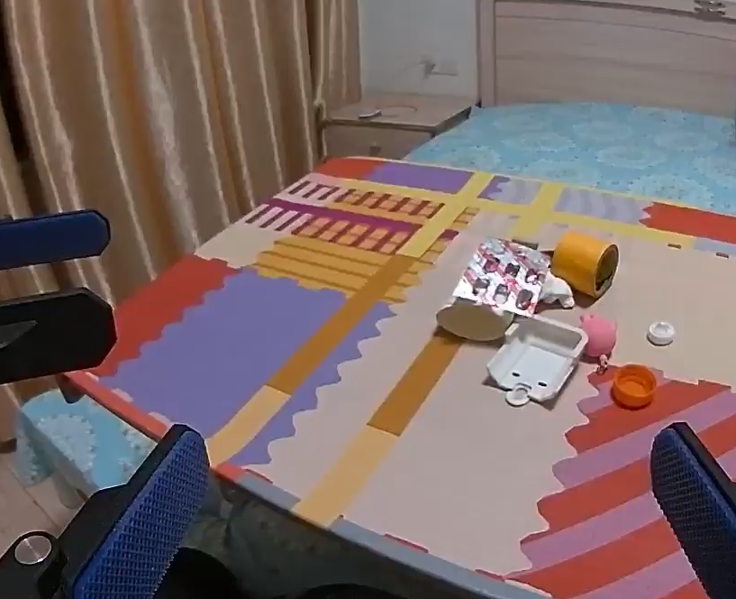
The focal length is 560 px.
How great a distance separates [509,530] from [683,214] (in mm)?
427

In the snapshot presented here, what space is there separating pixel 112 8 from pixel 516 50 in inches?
59.10

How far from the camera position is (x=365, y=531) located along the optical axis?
287 mm

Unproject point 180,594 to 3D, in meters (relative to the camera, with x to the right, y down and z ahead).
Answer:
(-0.165, 0.248, 0.403)

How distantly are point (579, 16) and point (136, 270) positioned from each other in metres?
1.787

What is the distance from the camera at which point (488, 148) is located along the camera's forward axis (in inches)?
61.86

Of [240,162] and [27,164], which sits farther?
[240,162]

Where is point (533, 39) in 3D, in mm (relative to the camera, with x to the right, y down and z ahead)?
(625, -1016, 1921)

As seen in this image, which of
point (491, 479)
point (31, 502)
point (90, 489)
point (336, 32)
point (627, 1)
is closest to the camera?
point (491, 479)

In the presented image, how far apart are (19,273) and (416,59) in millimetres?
1814

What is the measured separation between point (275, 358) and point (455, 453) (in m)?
0.166

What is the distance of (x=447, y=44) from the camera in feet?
7.092

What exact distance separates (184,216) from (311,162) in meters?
0.638

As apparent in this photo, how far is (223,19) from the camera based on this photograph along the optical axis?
64.26 inches

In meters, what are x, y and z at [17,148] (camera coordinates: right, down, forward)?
(-0.916, -0.372, 1.182)

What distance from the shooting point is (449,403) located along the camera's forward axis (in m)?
0.364

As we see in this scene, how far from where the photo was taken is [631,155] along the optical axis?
1424 mm

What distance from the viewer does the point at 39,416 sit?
0.809m

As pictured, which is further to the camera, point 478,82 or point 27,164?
point 478,82

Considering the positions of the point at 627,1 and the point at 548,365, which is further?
the point at 627,1

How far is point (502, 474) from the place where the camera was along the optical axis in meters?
0.309

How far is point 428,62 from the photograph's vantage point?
88.74 inches

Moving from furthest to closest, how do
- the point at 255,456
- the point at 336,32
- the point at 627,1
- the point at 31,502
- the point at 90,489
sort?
the point at 336,32 → the point at 627,1 → the point at 31,502 → the point at 90,489 → the point at 255,456
